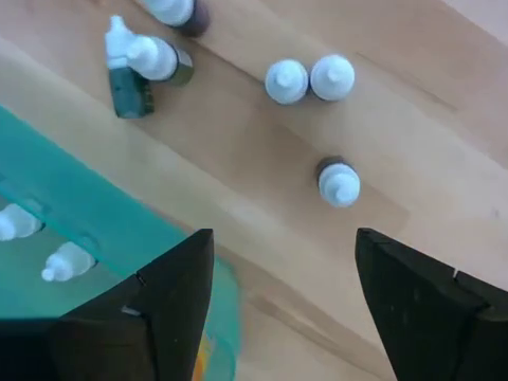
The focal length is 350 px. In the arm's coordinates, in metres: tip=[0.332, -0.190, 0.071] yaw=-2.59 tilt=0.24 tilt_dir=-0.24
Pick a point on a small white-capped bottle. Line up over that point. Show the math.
Small white-capped bottle: at (332, 72)
Spot straight below the gripper: (303, 195)
Gap right in the picture ≈ 0.012 m
Gap up in the picture ≈ 0.057 m
Picture right, in the arm's axes = (cos(yaw), sin(yaw)) = (cos(-2.59), sin(-2.59)) = (-0.852, -0.524)
Picture up, in the arm's axes = (-sin(yaw), cos(yaw)) = (0.524, -0.852)
Move = gap right * picture right + gap up * picture up = 0.012 * (-0.852, -0.524) + 0.057 * (0.524, -0.852) = (0.020, -0.055) m
Goal = tip + move = (0.332, -0.190) + (0.020, -0.055) = (0.352, -0.245) m
Length of the move = sqrt(0.020^2 + (-0.055)^2) = 0.059 m
Lined up before moving (within 0.02 m)? 0.059 >= 0.02, so no
